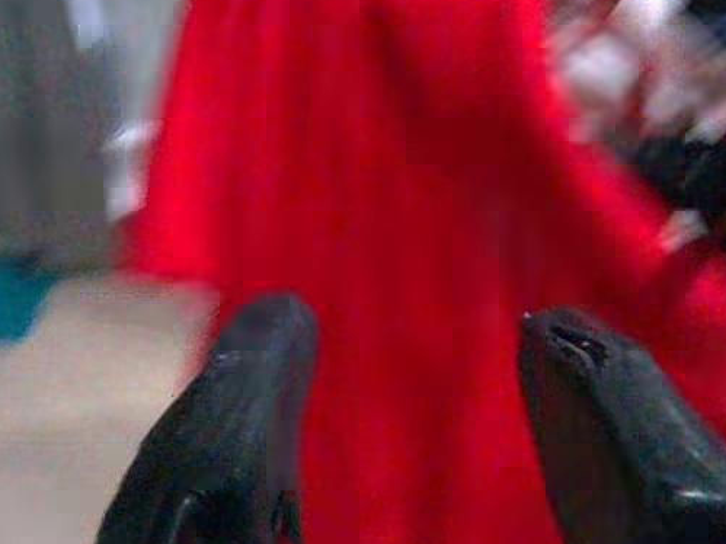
Compared to pixel 179,431, how much farther from the lens is pixel 547,342? 2.2 centimetres
How far are pixel 210,380 and pixel 179,431 from each other? 0.8 centimetres
What's the z-distance of pixel 234,329 from the camera? 8.1 centimetres
How far back from the lens is pixel 576,384? 7.4 centimetres
What is the distance between pixel 234,329 and pixel 547,342, measured point to point? 4.5 centimetres
